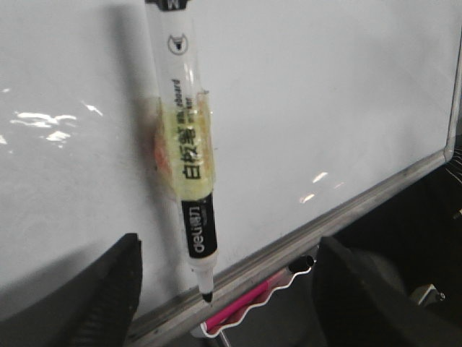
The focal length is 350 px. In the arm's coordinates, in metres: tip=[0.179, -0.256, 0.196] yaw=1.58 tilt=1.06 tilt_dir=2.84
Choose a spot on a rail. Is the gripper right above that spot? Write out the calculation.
Rail: at (346, 210)
Spot straight below the gripper: (146, 309)
Error right in the picture ≈ 0.148 m
Error up in the picture ≈ 0.093 m
Picture right, in the arm's axes = (cos(yaw), sin(yaw)) = (cos(1.58), sin(1.58)) = (-0.009, 1.000)
Picture up, in the arm's axes = (-sin(yaw), cos(yaw)) = (-1.000, -0.009)
Move = error right · picture right + error up · picture up = 0.148 · (-0.009, 1.000) + 0.093 · (-1.000, -0.009) = (-0.094, 0.147) m
Target = tip + move = (0.179, -0.256) + (-0.094, 0.147) = (0.085, -0.109) m
Distance to move = √((-0.094)² + 0.147²) = 0.174 m
Lined up (within 0.02 m)? 0.174 ≥ 0.02, so no
